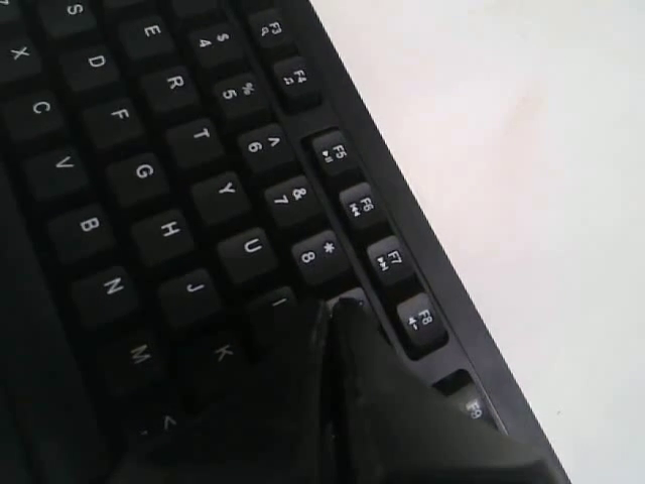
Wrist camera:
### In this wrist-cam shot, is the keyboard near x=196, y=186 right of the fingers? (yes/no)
no

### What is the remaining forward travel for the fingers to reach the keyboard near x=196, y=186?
approximately 40 millimeters

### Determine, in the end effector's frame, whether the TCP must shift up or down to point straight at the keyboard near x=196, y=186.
up

